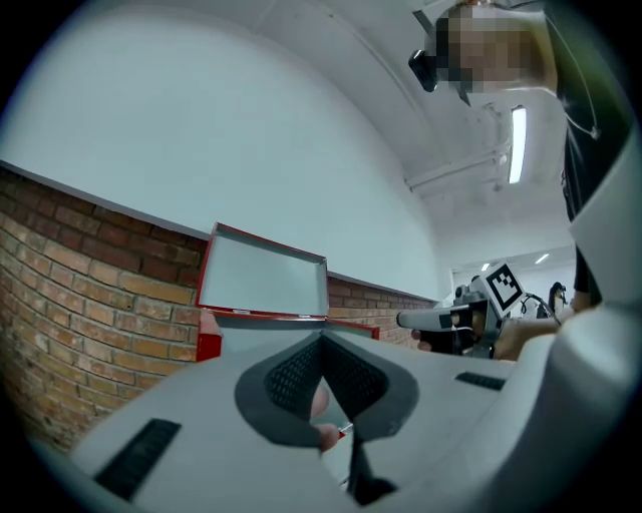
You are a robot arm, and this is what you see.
**Please identify which of the lid seen at x=263, y=282 and the surface at x=349, y=289 is nearest the camera.**
The lid seen at x=263, y=282

**What's the camera depth reading for the surface at x=229, y=295? Measure in centimetres.**
30.6 cm

**depth of the surface at x=448, y=243 relative to the surface at x=283, y=333, how much more
Measure in centimetres.**
218.7 cm

**The surface at x=227, y=311 closer than 70 cm to the lens? (yes/no)**
Yes

**Is the surface at x=408, y=331 farther from the camera than the surface at x=313, y=130? (yes/no)**
Yes

